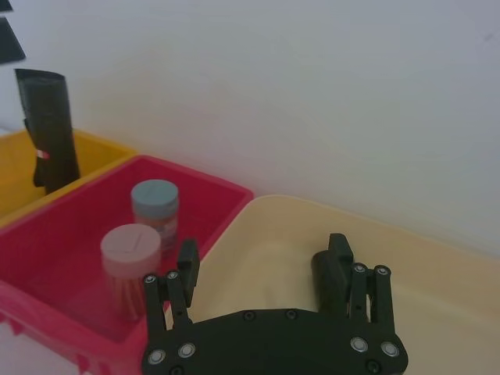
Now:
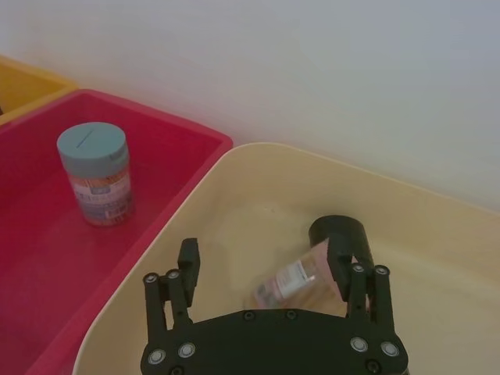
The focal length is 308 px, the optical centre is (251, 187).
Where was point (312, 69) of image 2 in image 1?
[312, 142]
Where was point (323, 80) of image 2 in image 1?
[320, 149]
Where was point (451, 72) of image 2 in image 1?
[409, 145]
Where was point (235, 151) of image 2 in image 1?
[256, 200]
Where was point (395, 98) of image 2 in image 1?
[373, 162]
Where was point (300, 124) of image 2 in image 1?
[305, 181]
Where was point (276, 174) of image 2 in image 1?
[287, 220]
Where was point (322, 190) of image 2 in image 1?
[323, 232]
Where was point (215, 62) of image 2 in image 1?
[241, 137]
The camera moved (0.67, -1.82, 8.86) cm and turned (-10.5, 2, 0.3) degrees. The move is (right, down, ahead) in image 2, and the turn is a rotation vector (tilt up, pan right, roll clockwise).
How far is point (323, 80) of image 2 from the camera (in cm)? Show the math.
Match in image 1: (320, 149)
Lens distortion: small
Corrected for the turn = (320, 149) rotated by (10.5, -2, -0.3) degrees = (311, 90)
Parallax in x = 311 - 323 = -12 px
Pixels from centre = 311 - 251 = 60 px
Depth = (focal length · move right - pixels from centre · move ahead) / parallax = (308 · 0.67 - 60 · 8.86) / (-12) = (206.36 - 531.6) / (-12) = -325.24 / (-12) = 27.1 cm
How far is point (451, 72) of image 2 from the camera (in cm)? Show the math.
Match in image 1: (409, 145)
Lens distortion: small
Corrected for the turn = (409, 145) rotated by (10.5, -2, -0.3) degrees = (402, 86)
Parallax in x = 402 - 451 = -49 px
Pixels from centre = 402 - 251 = 151 px
Depth = (focal length · move right - pixels from centre · move ahead) / parallax = (308 · 0.67 - 151 · 8.86) / (-49) = (206.36 - 1337.86) / (-49) = -1131.5 / (-49) = 23.1 cm
